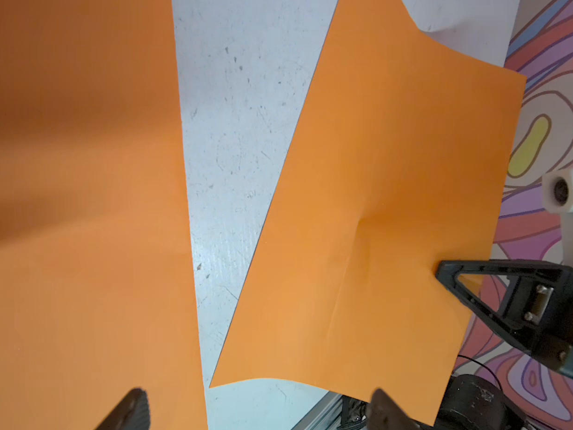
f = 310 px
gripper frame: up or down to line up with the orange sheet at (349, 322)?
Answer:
Move down.
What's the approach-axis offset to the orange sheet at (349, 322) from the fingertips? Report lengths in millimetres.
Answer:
159 millimetres from the fingertips.
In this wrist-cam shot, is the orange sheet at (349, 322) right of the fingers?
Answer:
Yep
